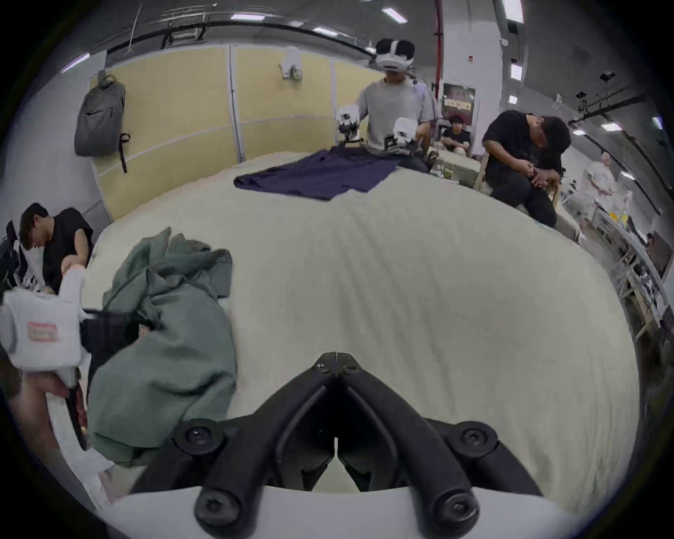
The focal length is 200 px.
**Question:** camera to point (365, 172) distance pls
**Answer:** approximately 26 in

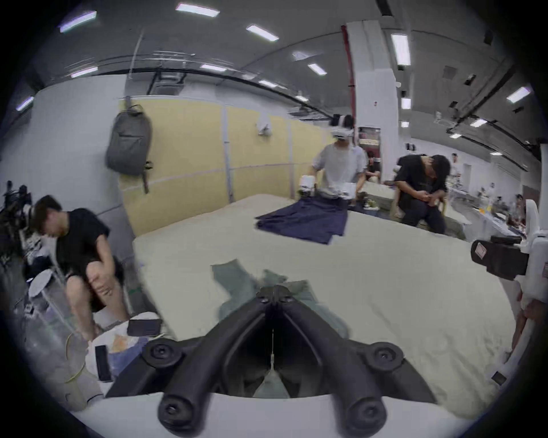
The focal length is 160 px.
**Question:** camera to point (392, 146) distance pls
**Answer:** approximately 114 in

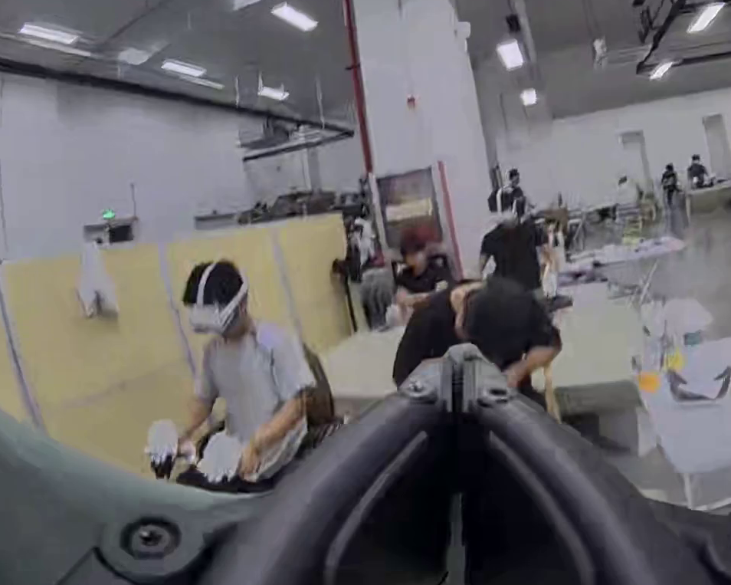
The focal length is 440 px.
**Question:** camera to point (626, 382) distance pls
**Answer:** approximately 63 in

